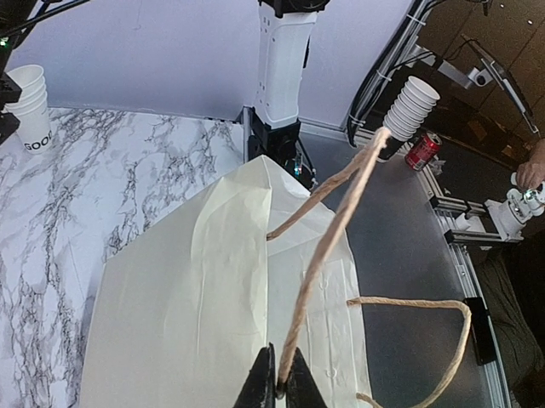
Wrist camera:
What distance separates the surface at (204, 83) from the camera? roughly 62cm
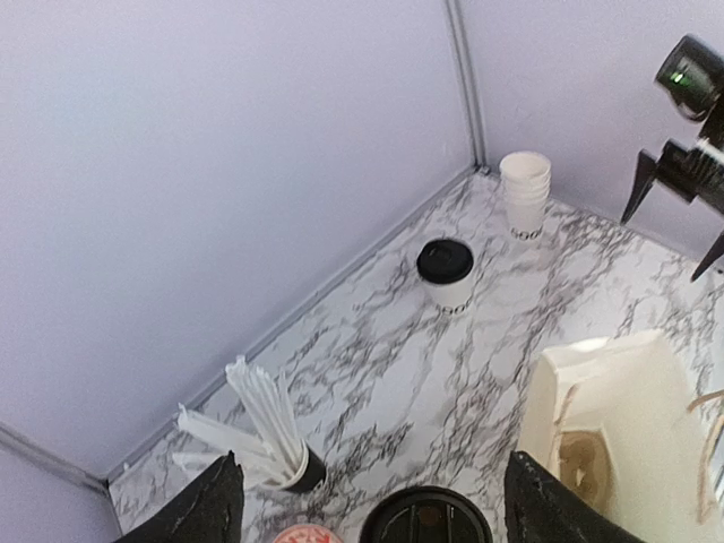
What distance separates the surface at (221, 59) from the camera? roughly 46cm
